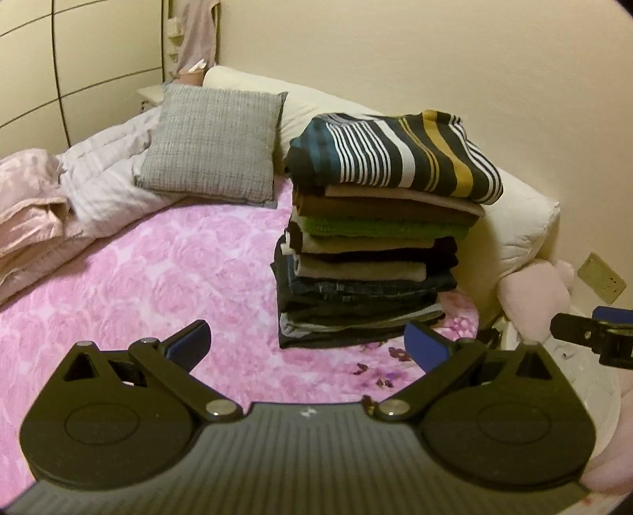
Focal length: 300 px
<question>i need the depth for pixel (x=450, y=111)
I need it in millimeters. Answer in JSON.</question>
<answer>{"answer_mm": 671}</answer>
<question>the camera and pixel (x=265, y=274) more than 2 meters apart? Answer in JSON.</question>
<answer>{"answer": false}</answer>
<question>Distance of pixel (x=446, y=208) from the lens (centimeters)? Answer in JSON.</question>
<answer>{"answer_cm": 37.9}</answer>
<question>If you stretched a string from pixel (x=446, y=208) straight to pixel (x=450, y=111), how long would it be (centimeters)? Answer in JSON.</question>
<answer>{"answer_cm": 49.2}</answer>
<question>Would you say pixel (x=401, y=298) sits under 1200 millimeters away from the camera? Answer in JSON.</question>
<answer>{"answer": true}</answer>
